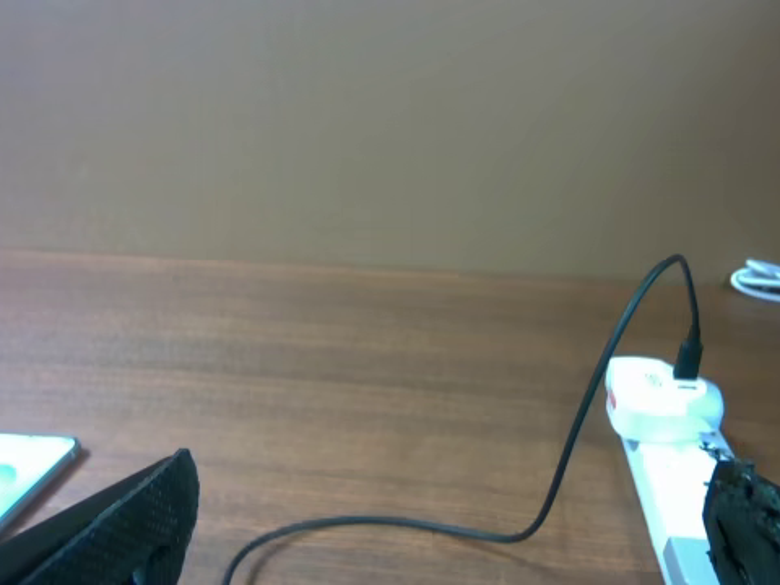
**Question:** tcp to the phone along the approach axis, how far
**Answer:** 178 mm

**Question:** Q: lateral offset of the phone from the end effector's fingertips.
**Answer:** left by 280 mm

